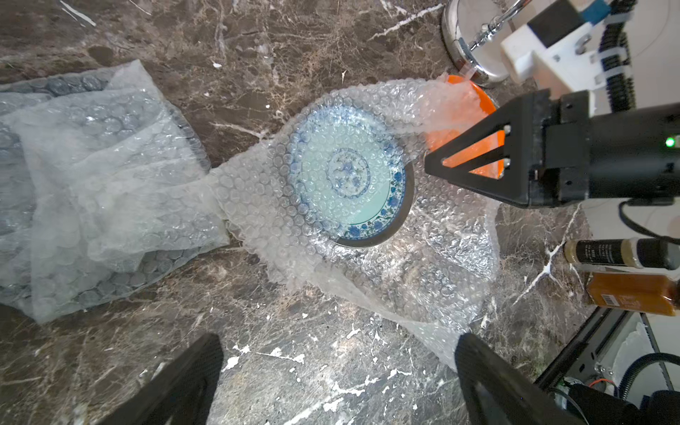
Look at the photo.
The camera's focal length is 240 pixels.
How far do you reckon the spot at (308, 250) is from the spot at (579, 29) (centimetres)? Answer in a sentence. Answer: The spot at (308, 250) and the spot at (579, 29) are 26.5 cm apart.
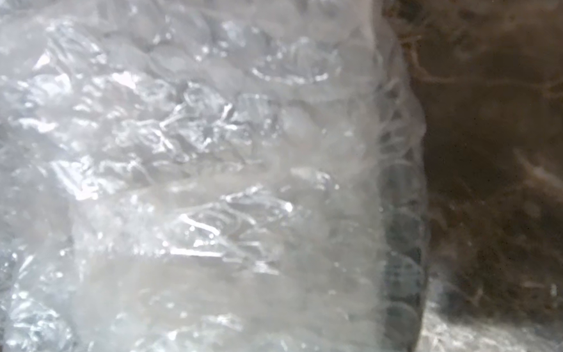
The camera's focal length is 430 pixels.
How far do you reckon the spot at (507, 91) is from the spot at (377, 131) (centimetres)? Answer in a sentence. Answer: The spot at (507, 91) and the spot at (377, 131) are 3.2 cm apart.
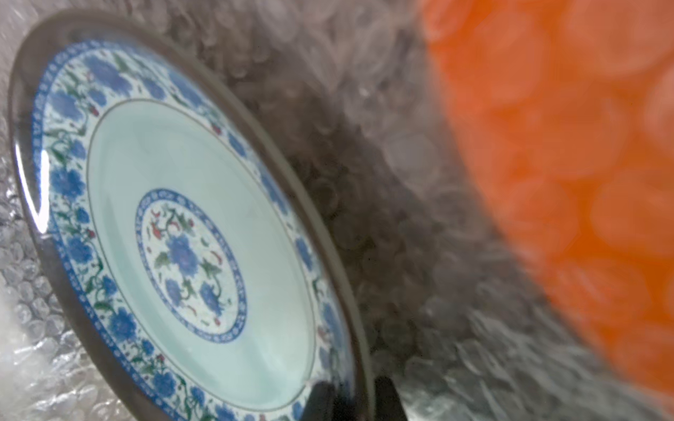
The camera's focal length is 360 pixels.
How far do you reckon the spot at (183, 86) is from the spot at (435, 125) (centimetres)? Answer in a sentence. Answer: The spot at (183, 86) and the spot at (435, 125) are 6.0 cm apart.
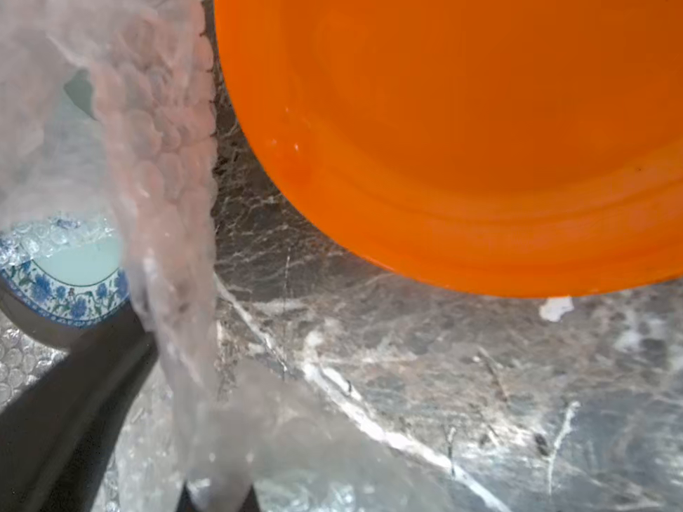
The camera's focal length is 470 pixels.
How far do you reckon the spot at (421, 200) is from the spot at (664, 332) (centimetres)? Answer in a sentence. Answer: The spot at (421, 200) and the spot at (664, 332) are 6.1 cm apart.
